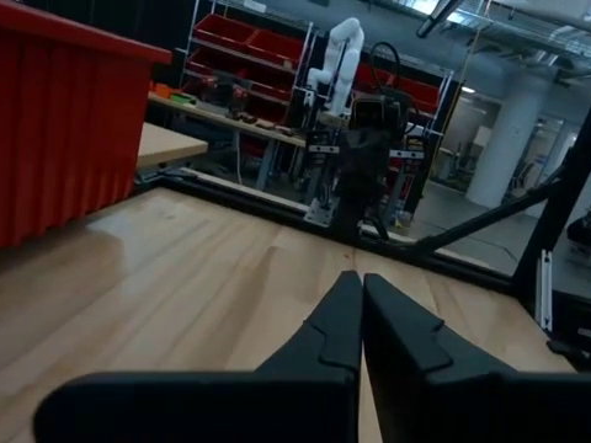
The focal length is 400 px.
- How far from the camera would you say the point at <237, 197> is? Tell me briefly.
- Around 824 millimeters.
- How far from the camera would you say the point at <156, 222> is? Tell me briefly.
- Around 648 millimeters.
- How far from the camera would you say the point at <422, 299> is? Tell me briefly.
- Around 620 millimeters.
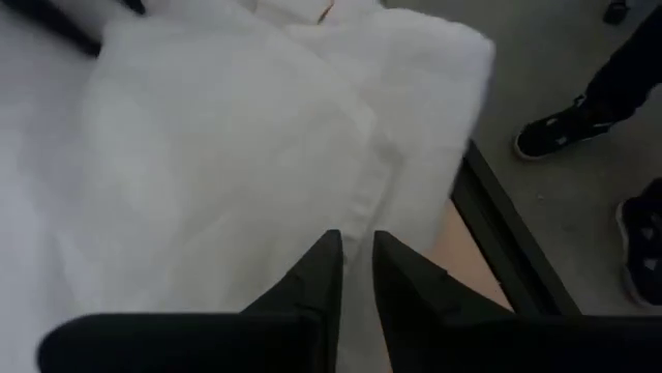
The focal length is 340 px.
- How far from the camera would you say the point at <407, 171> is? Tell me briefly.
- Around 128 millimeters.
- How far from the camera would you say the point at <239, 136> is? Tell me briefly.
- Around 131 millimeters.
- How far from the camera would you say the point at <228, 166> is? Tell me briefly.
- Around 128 millimeters.
